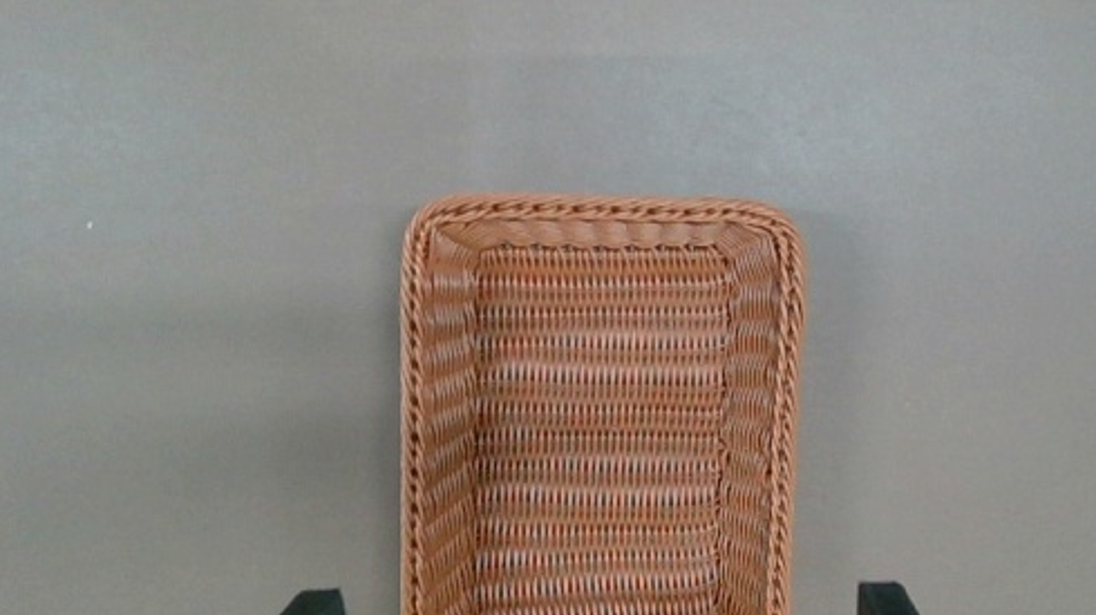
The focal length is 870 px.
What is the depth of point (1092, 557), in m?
0.621
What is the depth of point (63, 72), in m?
0.559
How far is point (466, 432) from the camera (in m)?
0.586
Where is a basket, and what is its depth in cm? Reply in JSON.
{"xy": [602, 347], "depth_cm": 59.0}
